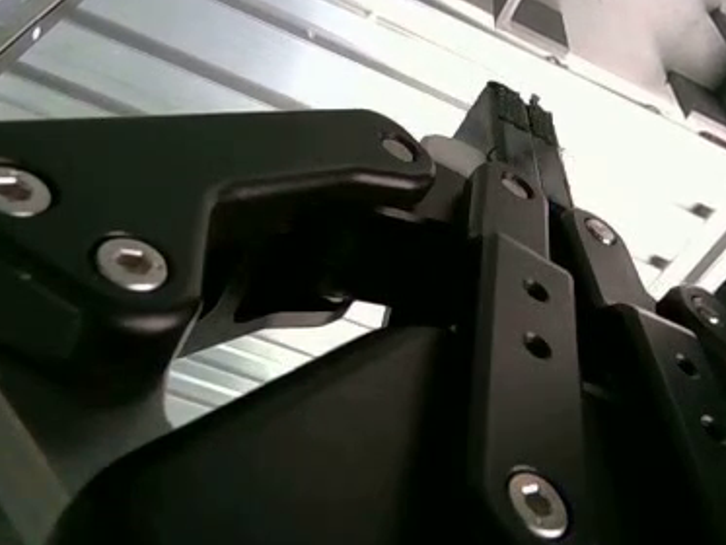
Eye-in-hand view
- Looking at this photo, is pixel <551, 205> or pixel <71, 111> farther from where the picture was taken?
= pixel <71, 111>
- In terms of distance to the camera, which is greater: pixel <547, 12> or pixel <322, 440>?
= pixel <547, 12>
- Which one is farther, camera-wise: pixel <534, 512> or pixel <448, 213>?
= pixel <448, 213>
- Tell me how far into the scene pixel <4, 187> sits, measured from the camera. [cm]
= 7.9
